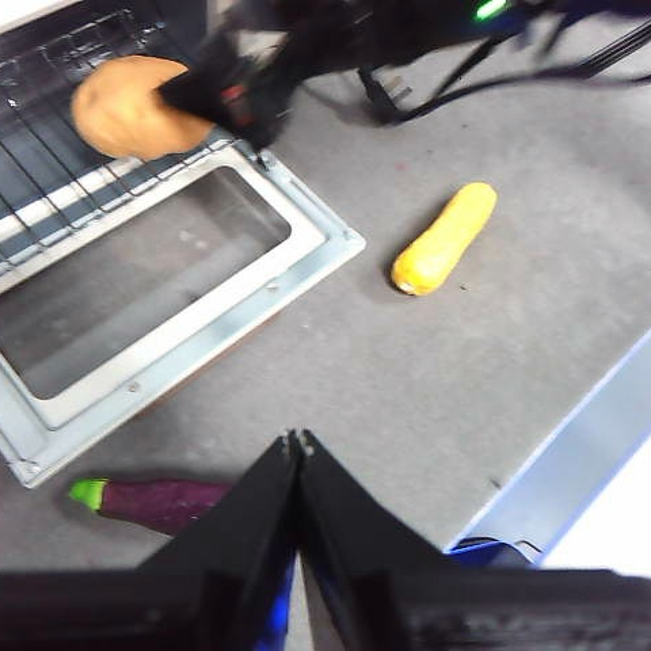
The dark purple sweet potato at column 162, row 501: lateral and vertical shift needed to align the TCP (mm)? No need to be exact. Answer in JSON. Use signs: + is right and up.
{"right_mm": -84, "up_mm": -165}
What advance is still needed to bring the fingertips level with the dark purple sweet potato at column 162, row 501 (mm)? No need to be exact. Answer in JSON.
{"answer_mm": 216}
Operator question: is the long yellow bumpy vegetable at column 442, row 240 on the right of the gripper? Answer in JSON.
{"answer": true}
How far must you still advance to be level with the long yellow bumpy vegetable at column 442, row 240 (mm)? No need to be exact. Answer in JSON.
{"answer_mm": 386}
